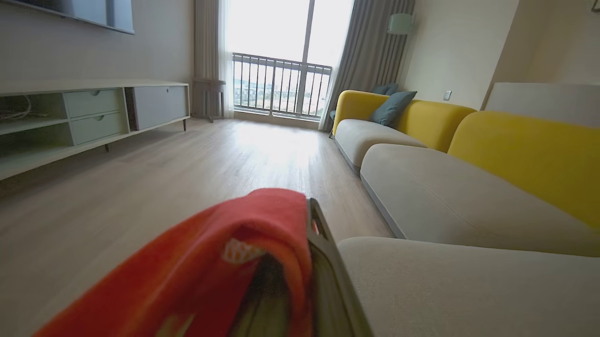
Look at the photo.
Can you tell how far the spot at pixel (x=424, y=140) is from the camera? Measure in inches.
74.2 in
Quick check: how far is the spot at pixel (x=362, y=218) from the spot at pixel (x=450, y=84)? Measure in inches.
73.4 in
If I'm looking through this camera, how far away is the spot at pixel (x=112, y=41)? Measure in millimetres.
1876 mm
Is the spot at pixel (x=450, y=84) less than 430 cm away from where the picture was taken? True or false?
True
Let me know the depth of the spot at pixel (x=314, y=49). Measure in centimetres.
386.8 cm
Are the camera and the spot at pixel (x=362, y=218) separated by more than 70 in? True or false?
False
